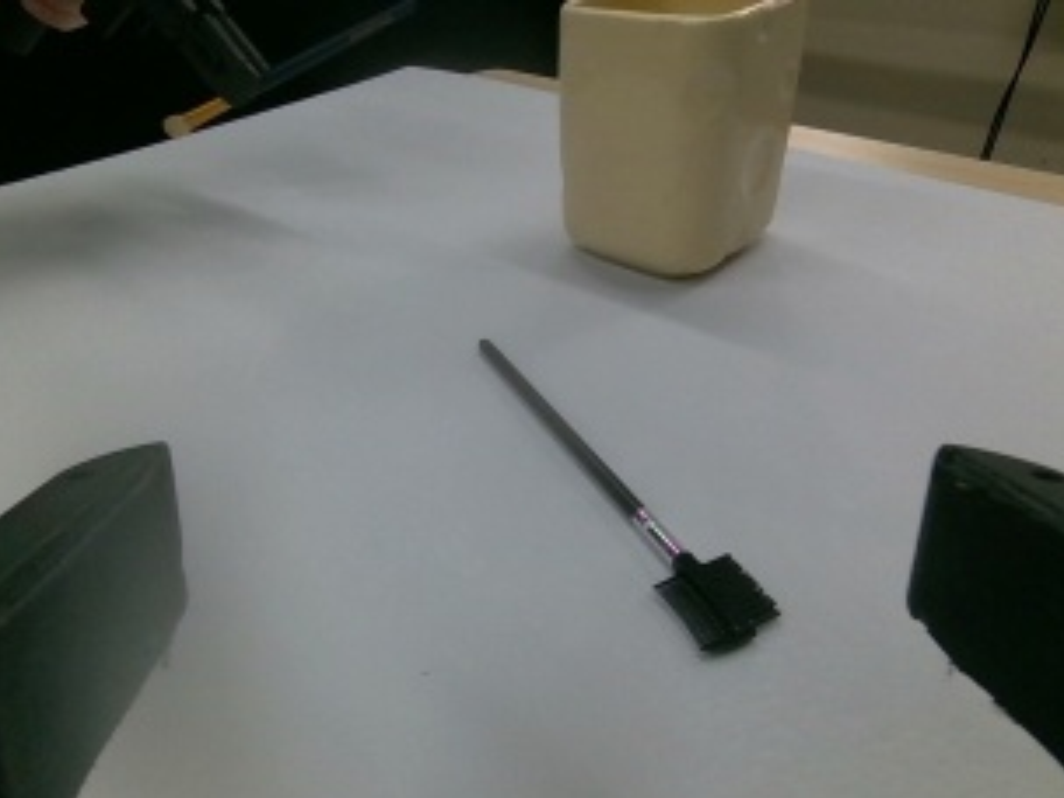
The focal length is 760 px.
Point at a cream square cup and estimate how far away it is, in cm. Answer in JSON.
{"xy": [680, 68], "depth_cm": 28.4}
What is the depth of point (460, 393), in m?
0.292
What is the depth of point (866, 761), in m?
0.168
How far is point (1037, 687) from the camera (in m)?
0.075
